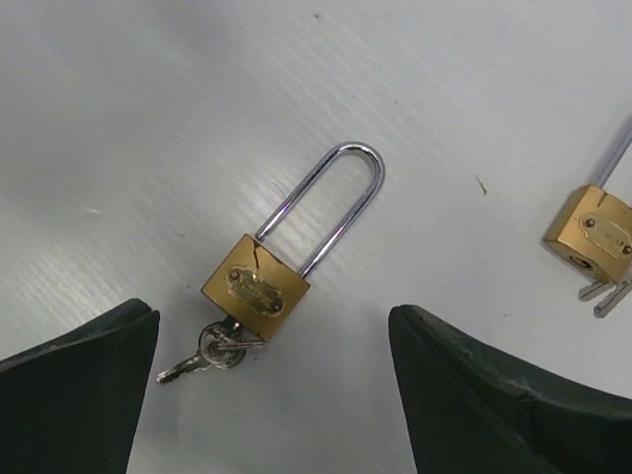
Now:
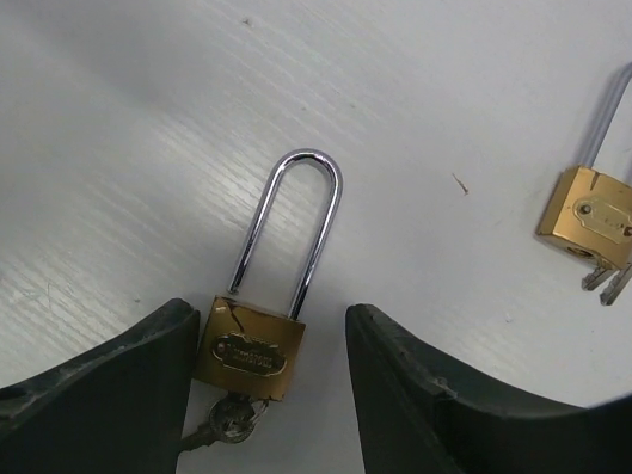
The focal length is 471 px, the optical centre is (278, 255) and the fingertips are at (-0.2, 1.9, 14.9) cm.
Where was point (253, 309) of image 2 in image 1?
[273, 254]
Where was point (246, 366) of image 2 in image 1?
[248, 299]
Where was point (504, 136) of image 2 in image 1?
[527, 149]
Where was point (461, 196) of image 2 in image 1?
[480, 196]
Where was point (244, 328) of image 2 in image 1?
[259, 267]
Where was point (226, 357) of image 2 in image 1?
[235, 284]
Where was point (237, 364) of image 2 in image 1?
[241, 293]
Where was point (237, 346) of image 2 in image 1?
[247, 279]
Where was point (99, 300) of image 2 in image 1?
[144, 234]
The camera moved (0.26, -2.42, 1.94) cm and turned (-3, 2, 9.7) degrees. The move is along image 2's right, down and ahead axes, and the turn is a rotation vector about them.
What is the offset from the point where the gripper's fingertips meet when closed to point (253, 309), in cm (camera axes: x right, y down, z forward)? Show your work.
In image 1: (273, 254)
Lens distortion: small
With the camera's turn undone = (273, 254) rotated by (3, -2, -9.7) degrees = (254, 232)
Parallax in y = 232 - 309 = -77 px
Pixels from centre = 232 - 255 = -23 px
Depth = (focal length * move down - pixels from centre * move ahead) / parallax = (471 * (-2.42) - (-23) * 1.94) / (-77) = (-1139.82 - (-44.62)) / (-77) = -1095.2 / (-77) = 14.2 cm
Right of the camera = (x - centre x) * depth / focal length = (253 - 278) * 14.2 / 471 = -0.8 cm
Down from the camera = (y - centre y) * depth / focal length = (309 - 255) * 14.2 / 471 = 1.6 cm
From the fingertips = (right, down, depth) - fingertips = (-0.8, 1.6, 14.2) - (-0.2, 1.9, 14.9) = (-0.6, -0.3, -0.7) cm
Would the fingertips close on that exact spot? yes
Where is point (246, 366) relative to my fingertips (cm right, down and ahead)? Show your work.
In image 1: (248, 299)
Lens distortion: small
With the camera's turn undone = (248, 299) rotated by (3, -2, -9.7) degrees = (237, 280)
Parallax in y = 280 - 366 = -86 px
Pixels from centre = 280 - 255 = 25 px
Depth = (focal length * move down - pixels from centre * move ahead) / parallax = (471 * (-2.42) - 25 * 1.94) / (-86) = (-1139.82 - 48.5) / (-86) = -1188.32 / (-86) = 13.8 cm
Right of the camera = (x - centre x) * depth / focal length = (246 - 278) * 13.8 / 471 = -0.9 cm
Down from the camera = (y - centre y) * depth / focal length = (366 - 255) * 13.8 / 471 = 3.3 cm
From the fingertips = (right, down, depth) - fingertips = (-0.9, 3.3, 13.8) - (-0.2, 1.9, 14.9) = (-0.7, 1.4, -1.1) cm
Would the fingertips close on that exact spot? yes
